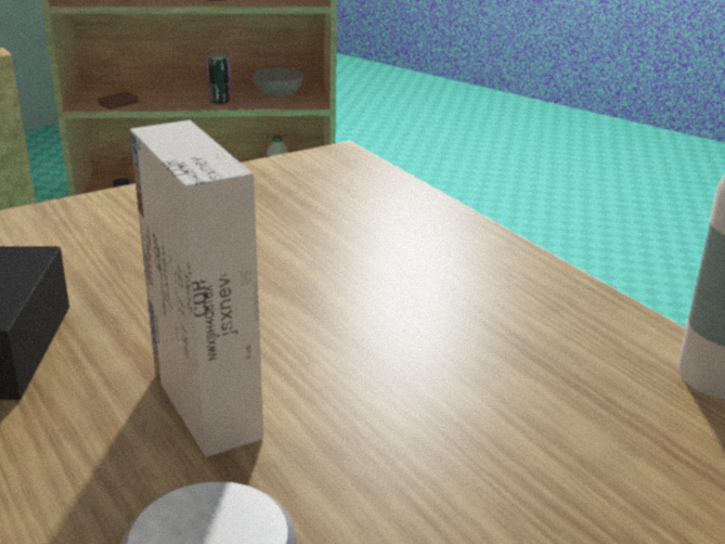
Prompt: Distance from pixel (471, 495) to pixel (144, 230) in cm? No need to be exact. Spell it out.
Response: twenty-five centimetres

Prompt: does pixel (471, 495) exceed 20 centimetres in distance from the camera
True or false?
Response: true

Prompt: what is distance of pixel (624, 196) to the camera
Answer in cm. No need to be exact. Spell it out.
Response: two hundred seventy-three centimetres

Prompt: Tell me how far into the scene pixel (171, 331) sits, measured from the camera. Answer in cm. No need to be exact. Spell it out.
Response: fifty-five centimetres

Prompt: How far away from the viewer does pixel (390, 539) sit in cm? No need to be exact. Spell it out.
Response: forty-eight centimetres

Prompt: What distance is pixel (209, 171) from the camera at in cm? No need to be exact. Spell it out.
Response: forty-seven centimetres

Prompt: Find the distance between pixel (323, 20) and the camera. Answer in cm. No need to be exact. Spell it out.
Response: two hundred sixty-three centimetres

